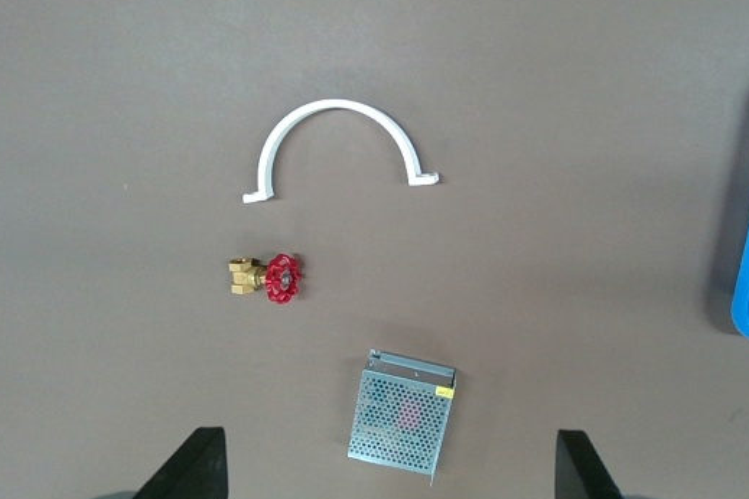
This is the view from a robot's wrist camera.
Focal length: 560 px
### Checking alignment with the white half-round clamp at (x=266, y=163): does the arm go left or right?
I'm going with left.

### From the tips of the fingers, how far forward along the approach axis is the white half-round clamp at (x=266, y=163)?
Around 40.6cm to go.

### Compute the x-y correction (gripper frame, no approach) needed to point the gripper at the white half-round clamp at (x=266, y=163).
The gripper should go 15.0cm left and 11.3cm up.

